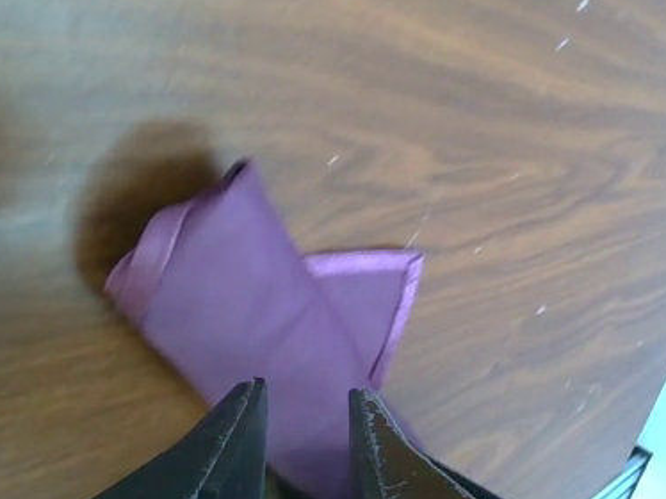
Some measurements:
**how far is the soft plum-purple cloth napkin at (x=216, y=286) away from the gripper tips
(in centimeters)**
Looks like 6 centimeters.

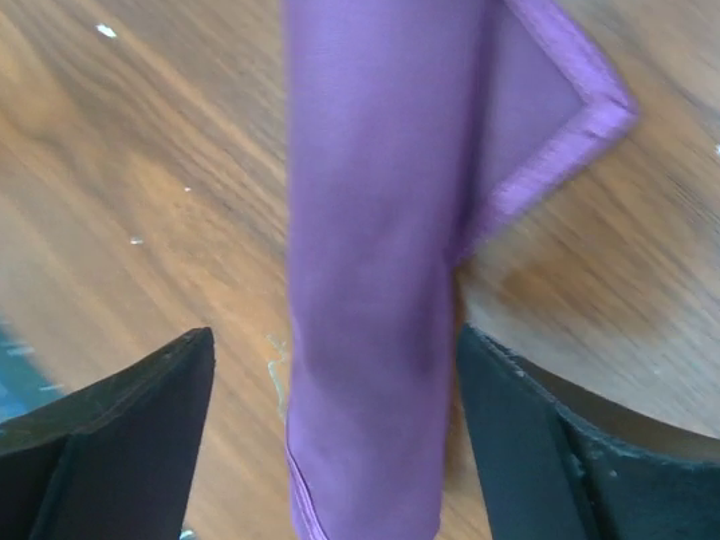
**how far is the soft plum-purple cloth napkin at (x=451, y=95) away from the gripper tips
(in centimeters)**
Looks like 7 centimeters.

